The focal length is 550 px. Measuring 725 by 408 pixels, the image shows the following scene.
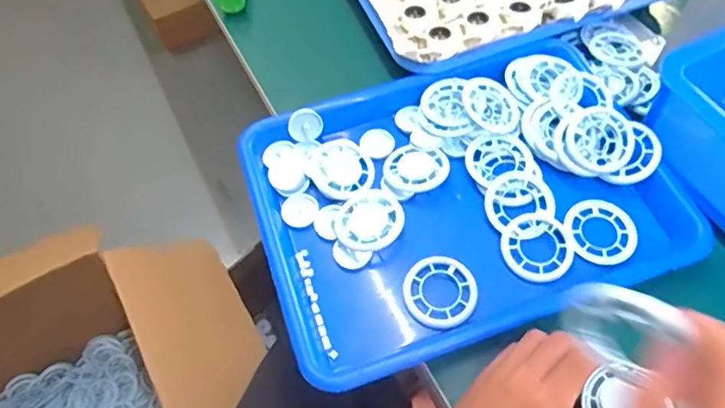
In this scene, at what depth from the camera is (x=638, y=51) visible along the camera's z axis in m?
0.552

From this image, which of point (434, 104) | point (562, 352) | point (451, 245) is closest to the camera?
point (562, 352)

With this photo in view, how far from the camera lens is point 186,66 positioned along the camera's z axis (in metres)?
1.756

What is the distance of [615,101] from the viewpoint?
0.510 metres

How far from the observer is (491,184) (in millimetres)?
469

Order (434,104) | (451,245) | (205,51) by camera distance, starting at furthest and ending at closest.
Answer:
1. (205,51)
2. (434,104)
3. (451,245)

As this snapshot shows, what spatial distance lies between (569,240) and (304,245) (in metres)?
0.218

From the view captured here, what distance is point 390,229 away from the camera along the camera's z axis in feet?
1.462

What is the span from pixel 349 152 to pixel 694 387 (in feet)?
1.087

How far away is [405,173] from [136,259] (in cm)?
53.7

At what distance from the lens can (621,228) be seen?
1.500 feet

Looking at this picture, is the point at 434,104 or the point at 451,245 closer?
the point at 451,245

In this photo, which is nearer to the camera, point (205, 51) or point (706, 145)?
point (706, 145)

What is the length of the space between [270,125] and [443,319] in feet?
0.757

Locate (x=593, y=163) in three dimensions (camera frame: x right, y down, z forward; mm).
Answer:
(199, -35, 473)

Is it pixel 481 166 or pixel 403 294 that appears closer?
pixel 403 294

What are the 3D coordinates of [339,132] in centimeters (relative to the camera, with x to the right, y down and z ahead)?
(-2.2, -6.8, 52.8)

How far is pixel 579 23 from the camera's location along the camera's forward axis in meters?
0.554

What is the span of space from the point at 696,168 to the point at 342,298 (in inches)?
12.16

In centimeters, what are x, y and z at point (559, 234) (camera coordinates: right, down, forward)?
(16.1, 2.5, 45.0)

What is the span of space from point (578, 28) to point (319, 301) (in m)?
0.382

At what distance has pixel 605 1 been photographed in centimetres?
55.1

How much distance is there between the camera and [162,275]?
0.861m
